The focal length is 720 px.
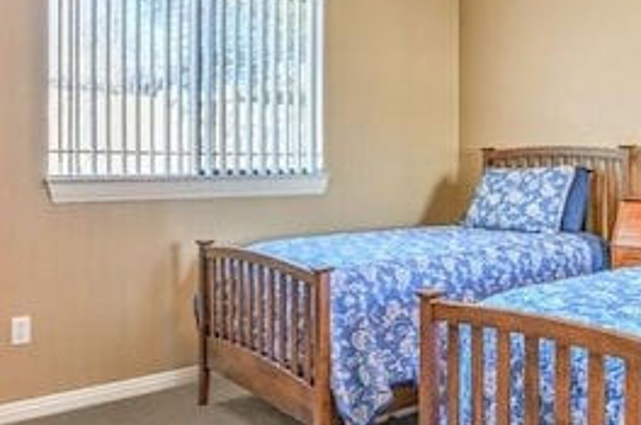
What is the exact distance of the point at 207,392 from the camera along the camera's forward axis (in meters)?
3.48

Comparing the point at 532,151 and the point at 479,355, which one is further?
the point at 532,151

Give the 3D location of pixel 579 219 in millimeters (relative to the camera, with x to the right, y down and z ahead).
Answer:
(1419, 36, 3864)

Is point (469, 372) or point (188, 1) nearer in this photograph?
point (469, 372)

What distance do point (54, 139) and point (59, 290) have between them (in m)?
0.68

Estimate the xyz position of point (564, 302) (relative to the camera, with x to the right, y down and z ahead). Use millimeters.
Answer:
(674, 244, 1959)

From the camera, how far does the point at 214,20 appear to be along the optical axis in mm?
3759

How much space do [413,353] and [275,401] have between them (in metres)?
0.58

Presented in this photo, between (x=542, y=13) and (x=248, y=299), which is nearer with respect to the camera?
(x=248, y=299)

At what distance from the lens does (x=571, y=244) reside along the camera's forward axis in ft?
11.8

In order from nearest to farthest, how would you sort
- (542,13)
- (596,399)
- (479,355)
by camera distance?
(596,399), (479,355), (542,13)

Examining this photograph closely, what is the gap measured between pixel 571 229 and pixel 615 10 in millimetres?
1235

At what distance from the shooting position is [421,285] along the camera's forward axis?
288 cm

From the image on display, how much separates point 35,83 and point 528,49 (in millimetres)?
2797

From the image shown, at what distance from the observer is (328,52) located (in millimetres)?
4194

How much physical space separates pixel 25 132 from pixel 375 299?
5.68 feet

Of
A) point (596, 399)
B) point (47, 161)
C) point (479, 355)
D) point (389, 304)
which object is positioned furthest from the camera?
point (47, 161)

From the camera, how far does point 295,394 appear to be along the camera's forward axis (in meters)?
2.78

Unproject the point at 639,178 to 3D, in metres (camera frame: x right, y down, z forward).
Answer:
(1.72, -0.19, 3.77)

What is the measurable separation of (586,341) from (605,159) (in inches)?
101

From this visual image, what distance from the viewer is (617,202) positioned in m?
3.86

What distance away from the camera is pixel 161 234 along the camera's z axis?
3.65m

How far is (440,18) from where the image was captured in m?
4.72
